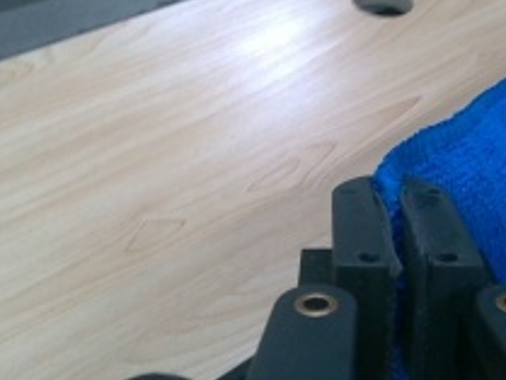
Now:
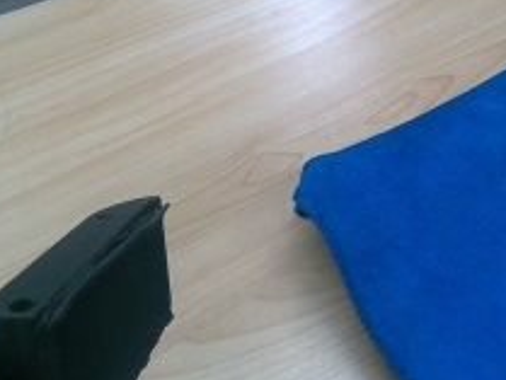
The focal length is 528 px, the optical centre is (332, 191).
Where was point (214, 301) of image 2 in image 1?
[84, 365]
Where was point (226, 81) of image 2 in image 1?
[123, 151]
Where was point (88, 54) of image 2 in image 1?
out of view
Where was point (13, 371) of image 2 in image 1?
on the gripper
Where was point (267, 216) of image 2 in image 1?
[145, 282]
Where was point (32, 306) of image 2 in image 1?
on the gripper
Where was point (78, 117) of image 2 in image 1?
out of view
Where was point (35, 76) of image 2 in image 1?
out of view
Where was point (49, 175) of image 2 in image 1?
out of view
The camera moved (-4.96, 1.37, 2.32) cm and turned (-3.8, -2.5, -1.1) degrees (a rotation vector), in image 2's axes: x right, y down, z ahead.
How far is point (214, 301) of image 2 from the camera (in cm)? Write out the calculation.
Match in image 1: (84, 365)
Lens distortion: small
Without the rotation = (84, 365) rotated by (3.8, 2.5, 1.1) degrees = (113, 320)
Shift in x = 113 - 214 = -101 px
Pixels from centre = 113 - 332 = -219 px
Depth = (focal length × move right - pixels from centre × move ahead) / shift = (528 × (-4.96) - (-219) × 2.32) / (-101) = (-2618.88 - (-508.08)) / (-101) = -2110.8 / (-101) = 20.9 cm
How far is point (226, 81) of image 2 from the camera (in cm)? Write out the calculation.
Match in image 1: (123, 151)
Lens distortion: small
Without the rotation = (123, 151) rotated by (3.8, 2.5, 1.1) degrees = (149, 113)
Shift in x = 149 - 226 = -77 px
Pixels from centre = 149 - 332 = -183 px
Depth = (focal length × move right - pixels from centre × move ahead) / shift = (528 × (-4.96) - (-183) × 2.32) / (-77) = (-2618.88 - (-424.56)) / (-77) = -2194.32 / (-77) = 28.5 cm
